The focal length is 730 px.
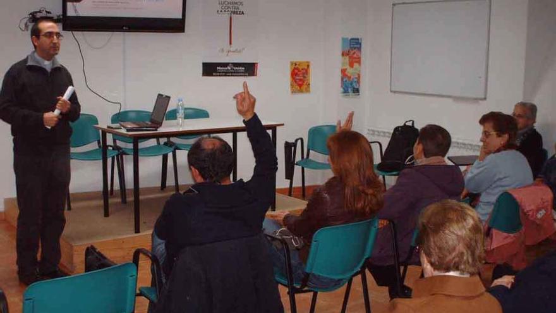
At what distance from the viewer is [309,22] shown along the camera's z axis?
24.6 feet

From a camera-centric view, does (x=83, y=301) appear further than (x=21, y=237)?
No

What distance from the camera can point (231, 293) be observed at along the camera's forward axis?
109 inches

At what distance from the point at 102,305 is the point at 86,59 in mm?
4246

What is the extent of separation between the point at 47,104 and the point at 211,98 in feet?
9.37

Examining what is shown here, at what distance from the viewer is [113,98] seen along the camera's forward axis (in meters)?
6.67

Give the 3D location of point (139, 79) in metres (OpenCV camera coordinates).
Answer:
(-1.29, -0.71, 6.78)

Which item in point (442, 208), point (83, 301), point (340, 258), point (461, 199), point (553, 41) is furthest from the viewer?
point (553, 41)

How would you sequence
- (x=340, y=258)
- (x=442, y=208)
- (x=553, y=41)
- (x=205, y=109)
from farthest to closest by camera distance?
1. (x=205, y=109)
2. (x=553, y=41)
3. (x=340, y=258)
4. (x=442, y=208)

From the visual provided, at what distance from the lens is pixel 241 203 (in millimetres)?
2781

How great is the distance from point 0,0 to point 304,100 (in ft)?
10.2

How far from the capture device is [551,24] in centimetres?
596

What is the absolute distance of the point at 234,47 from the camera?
714 centimetres

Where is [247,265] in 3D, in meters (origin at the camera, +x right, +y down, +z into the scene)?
(-0.12, 0.42, 2.81)

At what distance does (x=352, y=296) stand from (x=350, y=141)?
1508 millimetres

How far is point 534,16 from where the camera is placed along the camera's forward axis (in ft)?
19.7

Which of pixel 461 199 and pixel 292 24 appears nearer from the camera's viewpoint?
pixel 461 199

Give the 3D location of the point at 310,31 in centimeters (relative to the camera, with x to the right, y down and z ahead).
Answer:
(34, -129, 752)

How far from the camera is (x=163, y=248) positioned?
335 cm

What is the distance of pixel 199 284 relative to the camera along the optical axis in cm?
272

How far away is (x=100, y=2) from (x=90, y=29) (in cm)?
25

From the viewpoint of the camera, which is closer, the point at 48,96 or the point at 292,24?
the point at 48,96

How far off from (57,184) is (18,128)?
0.42 metres
